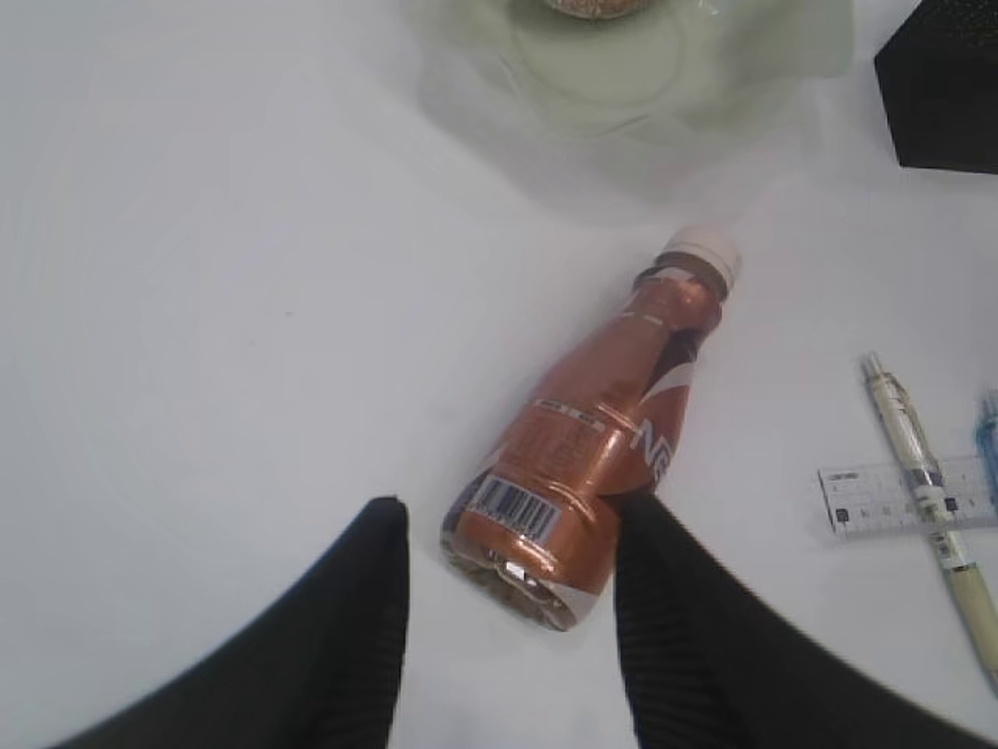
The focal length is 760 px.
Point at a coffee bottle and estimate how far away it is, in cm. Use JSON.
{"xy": [598, 450], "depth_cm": 24.9}
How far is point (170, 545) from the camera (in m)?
0.272
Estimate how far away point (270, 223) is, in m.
0.326
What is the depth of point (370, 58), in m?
0.367
